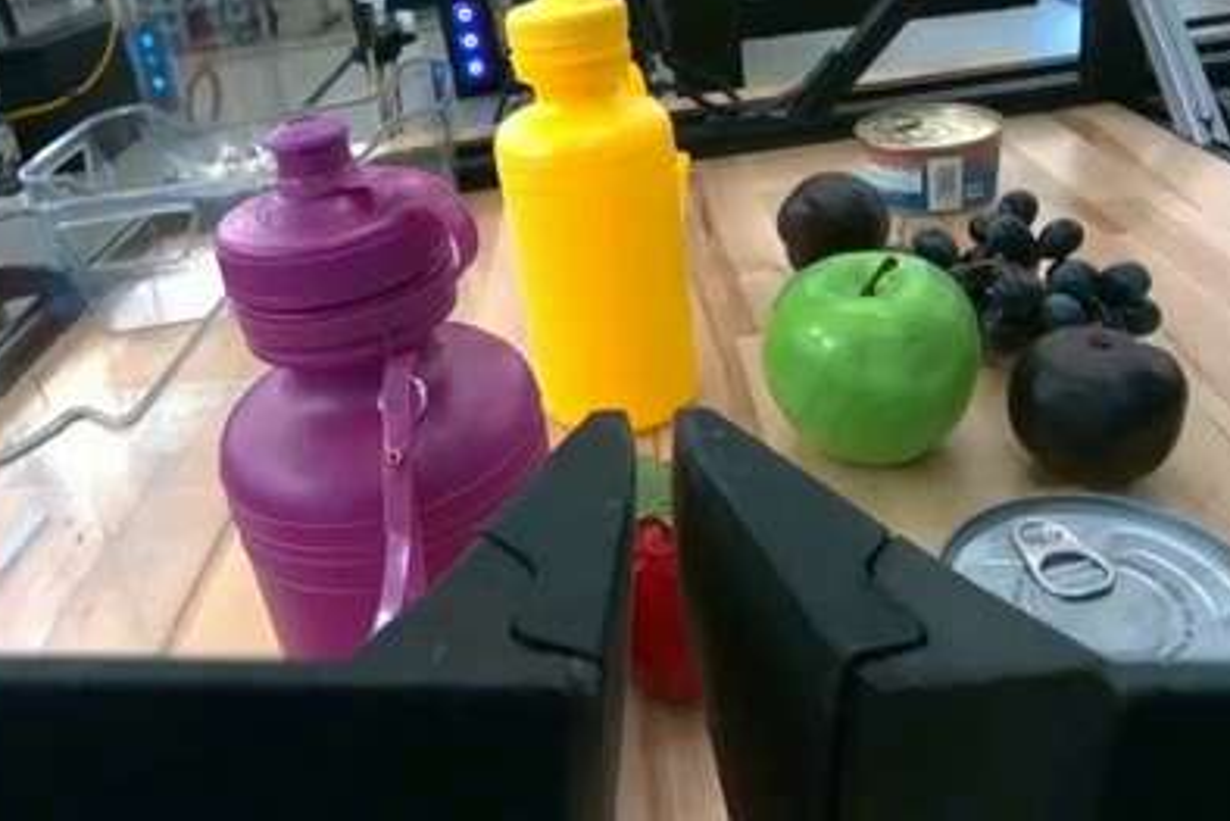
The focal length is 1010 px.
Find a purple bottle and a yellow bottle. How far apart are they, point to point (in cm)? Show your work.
Purple bottle: at (382, 441), depth ≈ 19.6 cm
Yellow bottle: at (591, 167), depth ≈ 38.6 cm
Gap in the image plane ≈ 8.6 cm
Depth gap = 38.6 - 19.6 = 19.0 cm
Total distance = sqrt(gap in the image plane^2 + depth gap^2) = sqrt(8.6^2 + 19.0^2) = 20.9 cm
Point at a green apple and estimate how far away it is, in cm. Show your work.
Pixel: (875, 341)
Opposite edges: (763, 357), (978, 357)
Size in pixels = 978 - 763 = 215 px
Actual size ≈ 7.7 cm
Depth = focal length * actual size / size in pixels = 1010 * 7.7 / 215 = 36.2 cm
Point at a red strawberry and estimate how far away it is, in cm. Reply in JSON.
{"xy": [660, 638], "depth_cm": 28.4}
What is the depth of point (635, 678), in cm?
30.1
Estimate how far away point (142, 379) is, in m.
0.56
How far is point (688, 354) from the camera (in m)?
0.45
